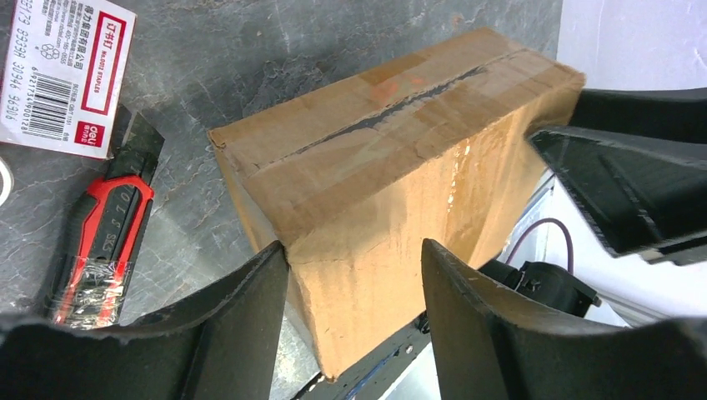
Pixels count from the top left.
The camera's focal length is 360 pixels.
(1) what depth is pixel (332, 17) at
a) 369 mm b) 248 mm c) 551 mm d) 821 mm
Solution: b
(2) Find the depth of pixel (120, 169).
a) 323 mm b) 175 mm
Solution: b
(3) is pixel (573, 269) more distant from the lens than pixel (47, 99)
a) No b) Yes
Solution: b
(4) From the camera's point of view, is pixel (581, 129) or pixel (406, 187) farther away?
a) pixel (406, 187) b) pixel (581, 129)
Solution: b
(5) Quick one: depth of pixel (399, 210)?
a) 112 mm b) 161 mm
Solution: b
